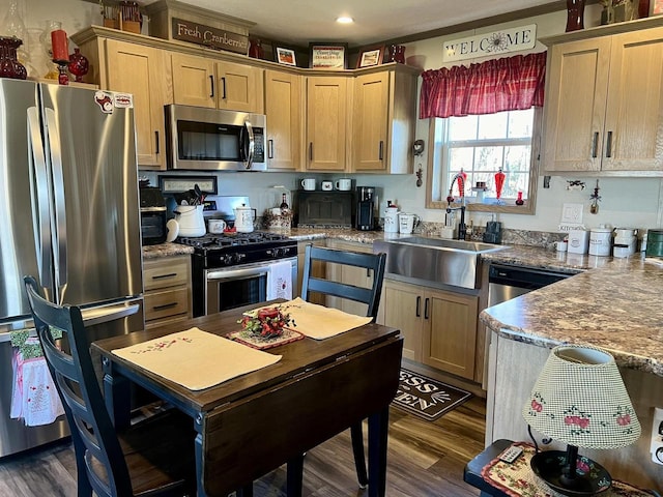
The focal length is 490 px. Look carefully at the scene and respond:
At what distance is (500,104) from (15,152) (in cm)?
306

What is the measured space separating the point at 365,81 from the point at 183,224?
1889 mm

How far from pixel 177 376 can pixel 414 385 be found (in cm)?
227

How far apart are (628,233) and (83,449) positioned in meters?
3.07

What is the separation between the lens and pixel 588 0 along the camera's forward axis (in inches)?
121

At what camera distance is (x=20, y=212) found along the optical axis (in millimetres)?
2336

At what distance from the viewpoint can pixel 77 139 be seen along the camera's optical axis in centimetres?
250

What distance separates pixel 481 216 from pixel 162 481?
3.02 meters

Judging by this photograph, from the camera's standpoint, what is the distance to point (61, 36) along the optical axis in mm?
2783

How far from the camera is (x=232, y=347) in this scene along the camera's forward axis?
1.65 meters

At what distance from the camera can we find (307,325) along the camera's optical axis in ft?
6.26

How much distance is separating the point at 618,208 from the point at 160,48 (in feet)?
10.5

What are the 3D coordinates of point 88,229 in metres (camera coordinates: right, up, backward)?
(-1.28, 0.10, -2.57)

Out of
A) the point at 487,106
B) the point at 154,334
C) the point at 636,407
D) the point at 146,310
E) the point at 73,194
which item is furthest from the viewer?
the point at 487,106

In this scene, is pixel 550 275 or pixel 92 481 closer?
pixel 92 481

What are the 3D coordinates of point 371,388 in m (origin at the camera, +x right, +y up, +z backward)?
(0.15, -0.53, -1.83)

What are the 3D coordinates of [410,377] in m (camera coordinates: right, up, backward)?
(0.57, -0.93, -3.49)

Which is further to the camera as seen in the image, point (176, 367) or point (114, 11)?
point (114, 11)

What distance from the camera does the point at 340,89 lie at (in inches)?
163

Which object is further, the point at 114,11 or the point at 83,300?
the point at 114,11

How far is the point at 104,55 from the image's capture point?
9.98 ft

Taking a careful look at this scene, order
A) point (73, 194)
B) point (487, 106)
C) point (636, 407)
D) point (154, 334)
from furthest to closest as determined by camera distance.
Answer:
point (487, 106), point (73, 194), point (154, 334), point (636, 407)

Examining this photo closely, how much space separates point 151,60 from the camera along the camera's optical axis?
10.7ft
